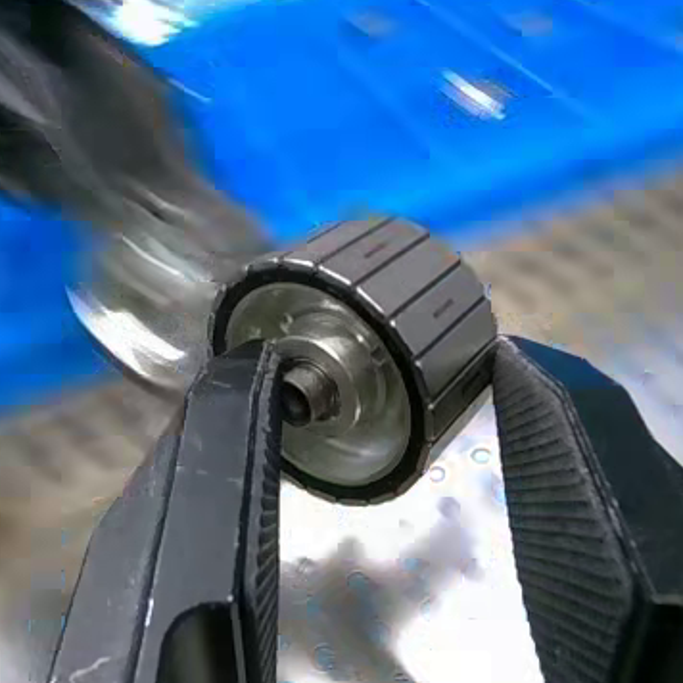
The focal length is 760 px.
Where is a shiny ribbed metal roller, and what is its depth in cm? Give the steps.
Pixel: (376, 315)
Edge pixels: (303, 245), (430, 455)
Span in the image = sqrt((430 - 303)^2 + (455 - 245)^2) = 245 px
True span: about 3.3 cm
Depth = focal length * true span / span in the image = 760 * 3.3 / 245 = 10.2 cm
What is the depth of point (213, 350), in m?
0.119
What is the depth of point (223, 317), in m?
0.115
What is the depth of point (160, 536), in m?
0.065
